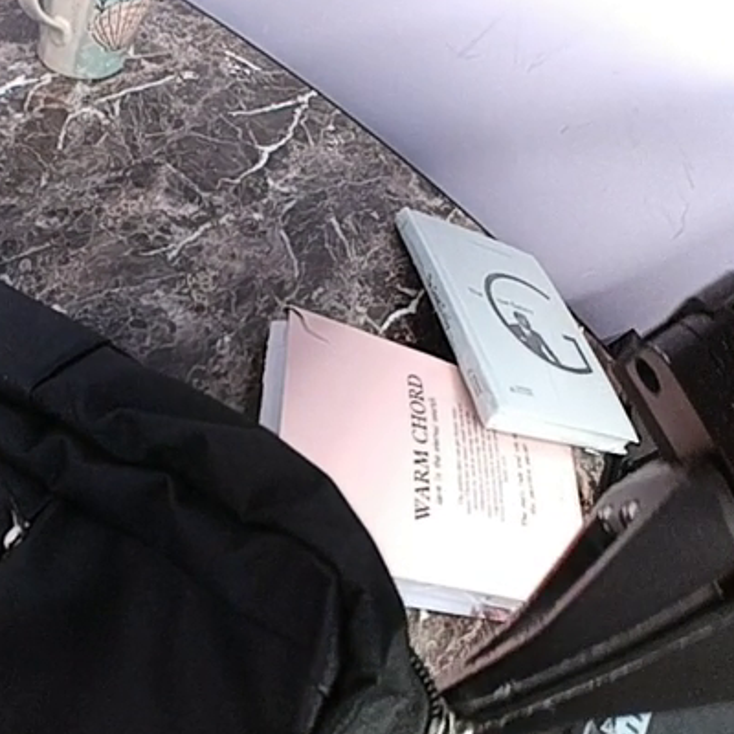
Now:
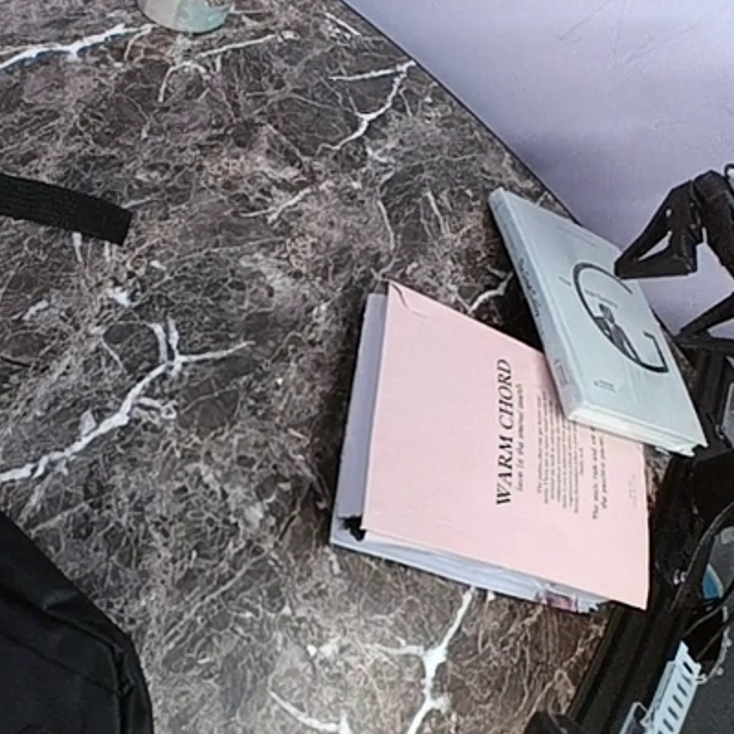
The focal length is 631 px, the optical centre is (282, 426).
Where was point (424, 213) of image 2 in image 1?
[329, 239]
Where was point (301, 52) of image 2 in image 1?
[200, 91]
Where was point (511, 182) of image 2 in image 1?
[418, 201]
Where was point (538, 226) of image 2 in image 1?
[447, 242]
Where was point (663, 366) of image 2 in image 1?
[586, 367]
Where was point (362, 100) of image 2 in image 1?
[262, 132]
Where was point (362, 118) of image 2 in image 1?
[262, 150]
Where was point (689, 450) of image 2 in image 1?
[621, 448]
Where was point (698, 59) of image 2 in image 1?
[597, 61]
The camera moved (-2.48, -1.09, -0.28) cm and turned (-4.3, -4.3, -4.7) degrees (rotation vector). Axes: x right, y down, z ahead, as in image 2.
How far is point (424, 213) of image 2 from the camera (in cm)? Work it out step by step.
Same point in image 1: (329, 239)
Lens distortion: too large to triangulate
Depth ≈ 44.3 cm
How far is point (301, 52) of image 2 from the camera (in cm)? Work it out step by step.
Same point in image 1: (200, 91)
Lens distortion: too large to triangulate
Depth ≈ 45.8 cm
